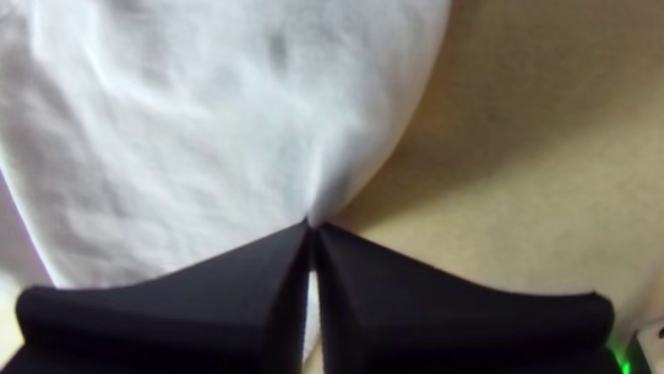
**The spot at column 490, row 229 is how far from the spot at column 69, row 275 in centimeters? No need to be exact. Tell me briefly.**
It comes to 14 centimetres.

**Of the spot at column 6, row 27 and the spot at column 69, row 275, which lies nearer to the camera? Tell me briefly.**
The spot at column 6, row 27.

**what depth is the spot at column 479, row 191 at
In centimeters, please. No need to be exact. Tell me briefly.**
The camera is 11 centimetres from the spot at column 479, row 191.

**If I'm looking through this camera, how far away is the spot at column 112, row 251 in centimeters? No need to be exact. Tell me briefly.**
Looks like 12 centimetres.

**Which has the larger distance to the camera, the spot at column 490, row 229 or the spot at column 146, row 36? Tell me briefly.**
I think the spot at column 490, row 229.

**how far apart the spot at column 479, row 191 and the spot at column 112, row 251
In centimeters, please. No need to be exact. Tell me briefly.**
Close to 11 centimetres.

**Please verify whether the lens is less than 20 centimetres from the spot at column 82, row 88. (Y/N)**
Y.

